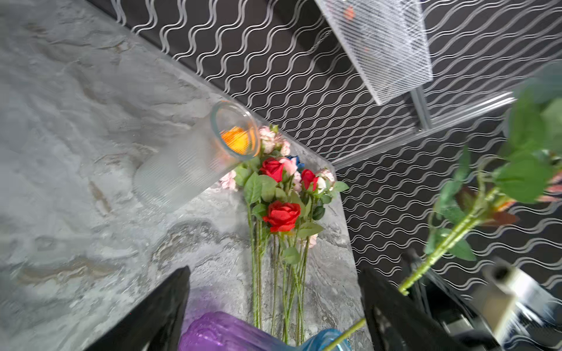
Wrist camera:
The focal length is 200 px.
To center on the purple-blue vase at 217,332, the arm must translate left.
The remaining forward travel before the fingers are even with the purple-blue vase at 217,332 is 74 mm.
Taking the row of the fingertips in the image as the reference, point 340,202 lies above it.
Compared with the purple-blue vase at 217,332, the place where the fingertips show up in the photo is higher.
